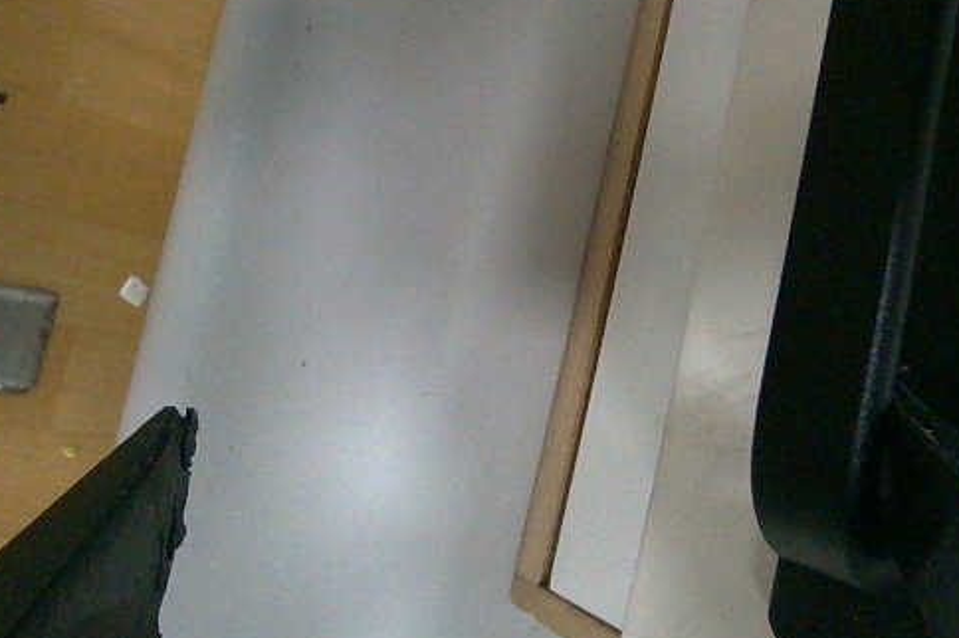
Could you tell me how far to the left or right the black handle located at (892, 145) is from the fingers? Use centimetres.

About 4.7 centimetres right, I think.

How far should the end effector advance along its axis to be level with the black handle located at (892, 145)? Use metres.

The black handle located at (892, 145): 0.008 metres.

